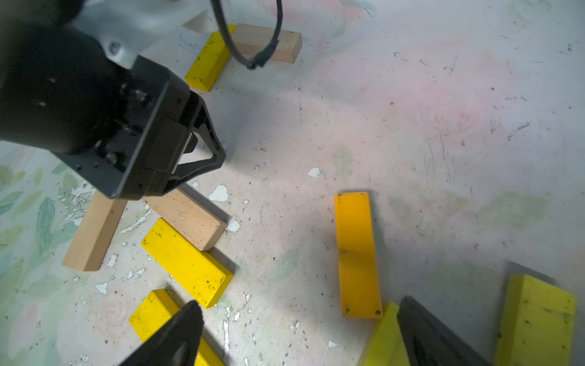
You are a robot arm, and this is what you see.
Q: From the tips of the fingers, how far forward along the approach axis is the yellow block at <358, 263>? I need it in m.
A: 0.058 m
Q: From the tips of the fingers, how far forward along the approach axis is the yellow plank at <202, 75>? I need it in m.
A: 0.220 m
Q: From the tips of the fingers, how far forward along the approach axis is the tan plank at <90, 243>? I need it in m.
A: 0.100 m
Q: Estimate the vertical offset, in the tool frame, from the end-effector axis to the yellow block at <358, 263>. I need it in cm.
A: down by 3.3 cm
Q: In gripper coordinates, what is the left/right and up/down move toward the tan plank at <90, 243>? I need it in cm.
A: left by 21.1 cm, down by 5.2 cm
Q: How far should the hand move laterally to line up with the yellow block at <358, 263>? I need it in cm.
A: right by 4.9 cm
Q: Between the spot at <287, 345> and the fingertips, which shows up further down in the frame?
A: the spot at <287, 345>
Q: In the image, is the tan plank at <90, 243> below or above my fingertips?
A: above
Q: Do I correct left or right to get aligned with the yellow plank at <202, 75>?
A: left
